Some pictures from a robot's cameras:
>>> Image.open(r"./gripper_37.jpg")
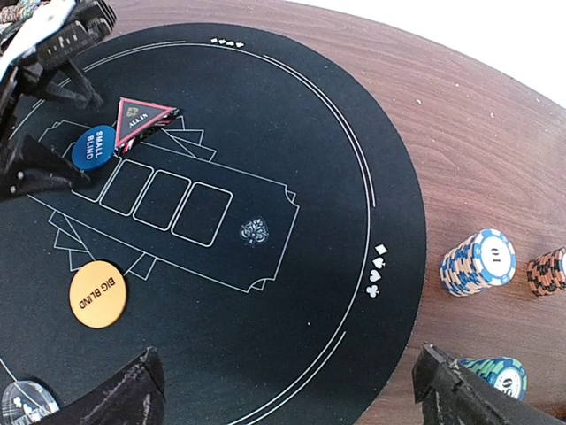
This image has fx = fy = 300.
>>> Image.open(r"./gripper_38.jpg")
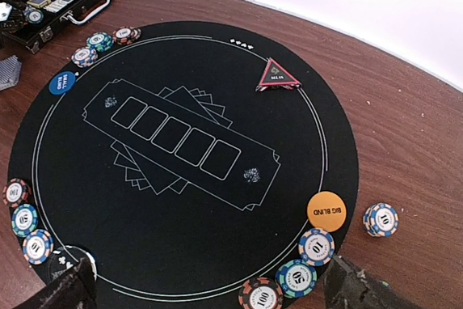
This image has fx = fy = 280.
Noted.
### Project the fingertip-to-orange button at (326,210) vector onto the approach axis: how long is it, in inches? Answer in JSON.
{"estimate_in": 6.4}

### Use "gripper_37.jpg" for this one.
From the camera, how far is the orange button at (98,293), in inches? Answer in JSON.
{"estimate_in": 7.1}

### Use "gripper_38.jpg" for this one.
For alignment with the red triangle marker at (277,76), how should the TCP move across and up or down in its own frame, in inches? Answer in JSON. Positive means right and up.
{"right_in": 3.8, "up_in": 0.3}

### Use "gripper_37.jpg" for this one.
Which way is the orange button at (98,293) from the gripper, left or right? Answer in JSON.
{"estimate": "left"}

